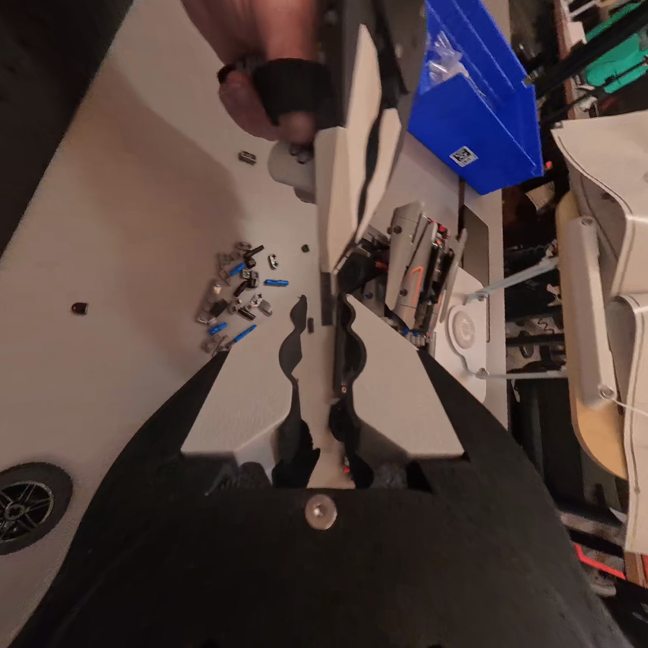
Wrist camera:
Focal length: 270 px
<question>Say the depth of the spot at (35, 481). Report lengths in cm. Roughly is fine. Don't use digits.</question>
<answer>Fifteen centimetres</answer>
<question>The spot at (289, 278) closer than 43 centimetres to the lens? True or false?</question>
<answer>True</answer>
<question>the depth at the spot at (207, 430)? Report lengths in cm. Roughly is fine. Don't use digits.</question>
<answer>Seven centimetres</answer>
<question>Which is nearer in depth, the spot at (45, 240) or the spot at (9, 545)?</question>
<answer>The spot at (9, 545)</answer>
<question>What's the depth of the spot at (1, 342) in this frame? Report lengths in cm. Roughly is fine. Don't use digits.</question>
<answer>Sixteen centimetres</answer>
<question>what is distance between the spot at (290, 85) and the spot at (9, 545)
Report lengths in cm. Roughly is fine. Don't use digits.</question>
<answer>Twenty-seven centimetres</answer>
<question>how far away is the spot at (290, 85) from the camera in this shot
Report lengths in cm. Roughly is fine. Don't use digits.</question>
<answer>Twelve centimetres</answer>
